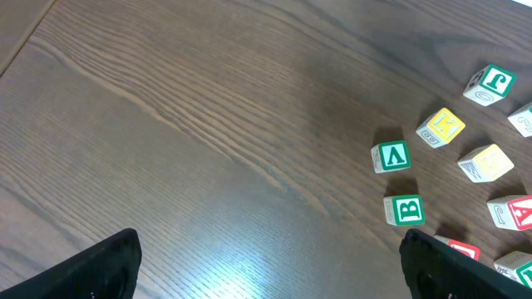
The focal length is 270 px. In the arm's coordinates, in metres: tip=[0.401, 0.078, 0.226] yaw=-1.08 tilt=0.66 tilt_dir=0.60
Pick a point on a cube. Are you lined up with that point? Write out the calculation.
Cube: pixel (488, 87)
Where the gripper would land if it went straight down: (283, 216)
Gap right in the image: about 0.227 m
Gap up in the image: about 0.143 m
Image right, in the arm's axes = (cos(yaw), sin(yaw)) = (cos(-1.08), sin(-1.08)) = (0.471, -0.882)
Image up, in the arm's axes = (-sin(yaw), cos(yaw)) = (0.882, 0.471)
Move = gap right * image right + gap up * image up = 0.227 * (0.471, -0.882) + 0.143 * (0.882, 0.471) = (0.233, -0.133) m
Goal = tip + move = (0.401, 0.078) + (0.233, -0.133) = (0.634, -0.055) m
Distance to move = sqrt(0.233^2 + (-0.133)^2) = 0.268 m
Lined up (within 0.02 m)? 0.268 >= 0.02, so no
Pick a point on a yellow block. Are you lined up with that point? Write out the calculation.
Yellow block: pixel (445, 124)
Where the gripper would land if it went straight down: (283, 216)
Gap right in the image: about 0.179 m
Gap up in the image: about 0.102 m
Image right, in the arm's axes = (cos(yaw), sin(yaw)) = (cos(-1.08), sin(-1.08)) = (0.471, -0.882)
Image up, in the arm's axes = (-sin(yaw), cos(yaw)) = (0.882, 0.471)
Move = gap right * image right + gap up * image up = 0.179 * (0.471, -0.882) + 0.102 * (0.882, 0.471) = (0.174, -0.110) m
Goal = tip + move = (0.401, 0.078) + (0.174, -0.110) = (0.575, -0.032) m
Distance to move = sqrt(0.174^2 + (-0.110)^2) = 0.206 m
Lined up (within 0.02 m)? 0.206 >= 0.02, so no
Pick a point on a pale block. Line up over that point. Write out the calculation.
Pale block: pixel (485, 164)
Where the gripper would land if it went straight down: (283, 216)
Gap right in the image: about 0.213 m
Gap up in the image: about 0.057 m
Image right, in the arm's axes = (cos(yaw), sin(yaw)) = (cos(-1.08), sin(-1.08)) = (0.471, -0.882)
Image up, in the arm's axes = (-sin(yaw), cos(yaw)) = (0.882, 0.471)
Move = gap right * image right + gap up * image up = 0.213 * (0.471, -0.882) + 0.057 * (0.882, 0.471) = (0.151, -0.161) m
Goal = tip + move = (0.401, 0.078) + (0.151, -0.161) = (0.552, -0.083) m
Distance to move = sqrt(0.151^2 + (-0.161)^2) = 0.221 m
Already lined up (within 0.02 m)? 0.221 >= 0.02, so no
